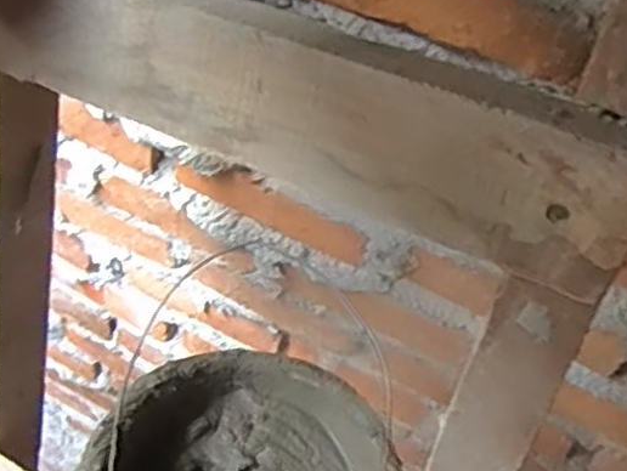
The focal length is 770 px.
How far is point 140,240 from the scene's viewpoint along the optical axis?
2.786 feet

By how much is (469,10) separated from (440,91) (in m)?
0.20

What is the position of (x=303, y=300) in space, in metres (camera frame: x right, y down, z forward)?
(-0.011, 0.065, 0.772)

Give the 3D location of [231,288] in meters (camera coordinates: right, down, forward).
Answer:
(-0.088, 0.057, 0.823)

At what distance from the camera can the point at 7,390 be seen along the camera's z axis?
611 millimetres

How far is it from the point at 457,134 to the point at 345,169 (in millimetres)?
53

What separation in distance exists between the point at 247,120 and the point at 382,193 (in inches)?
2.79

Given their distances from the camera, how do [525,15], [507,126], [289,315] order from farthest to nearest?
[289,315] > [525,15] > [507,126]

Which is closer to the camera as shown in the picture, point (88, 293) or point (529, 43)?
point (529, 43)

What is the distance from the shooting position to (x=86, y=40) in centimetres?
37.1

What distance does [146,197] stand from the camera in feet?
2.59

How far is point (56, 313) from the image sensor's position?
1058 millimetres

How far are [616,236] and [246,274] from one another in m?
0.51

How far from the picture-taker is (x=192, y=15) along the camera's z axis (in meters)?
0.34

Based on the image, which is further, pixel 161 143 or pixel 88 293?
pixel 88 293

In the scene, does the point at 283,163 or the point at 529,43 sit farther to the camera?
the point at 529,43

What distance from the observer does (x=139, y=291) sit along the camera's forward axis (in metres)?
0.92

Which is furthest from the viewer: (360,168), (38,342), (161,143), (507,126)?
(161,143)

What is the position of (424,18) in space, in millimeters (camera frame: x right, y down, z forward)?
(73, -144, 511)

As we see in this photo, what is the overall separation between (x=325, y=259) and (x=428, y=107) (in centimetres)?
40.3

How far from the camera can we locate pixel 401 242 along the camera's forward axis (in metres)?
0.65

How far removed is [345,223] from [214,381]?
0.20 m

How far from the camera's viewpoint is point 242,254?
0.77m
